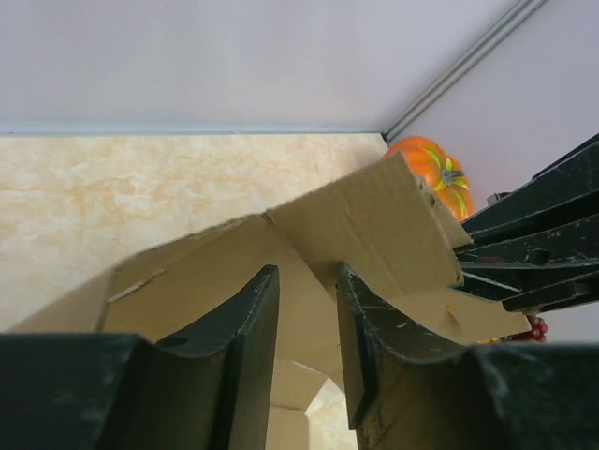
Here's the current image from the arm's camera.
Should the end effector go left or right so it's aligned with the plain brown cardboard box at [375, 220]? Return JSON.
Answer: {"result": "right"}
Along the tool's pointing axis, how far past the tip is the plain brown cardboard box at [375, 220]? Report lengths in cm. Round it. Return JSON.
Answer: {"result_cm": 1}
